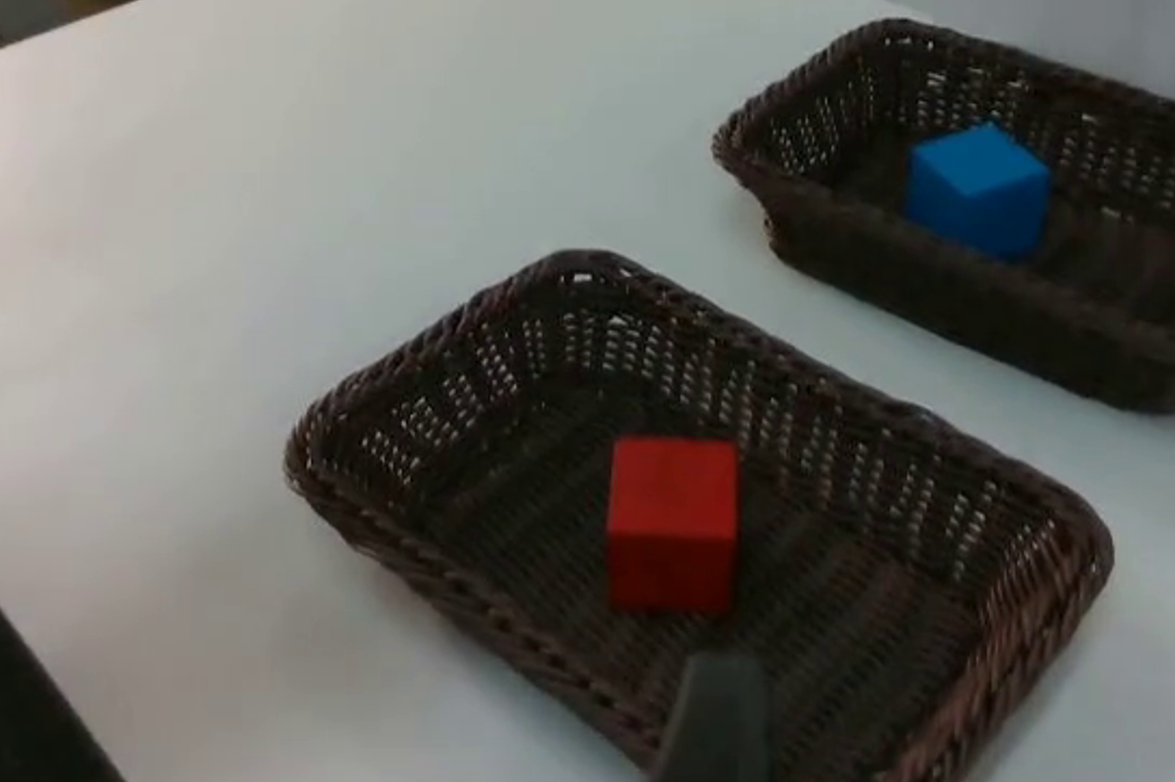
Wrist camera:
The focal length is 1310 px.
Rotate the picture so its right edge becomes the top. Is the red cube located at 672,491 now above or below the blue cube located at 981,189? Answer: Below.
If a card slides sideways across the lens and the red cube located at 672,491 is still visible after the blue cube located at 981,189 is hidden, which side did the card come from, left or right? Answer: Right.
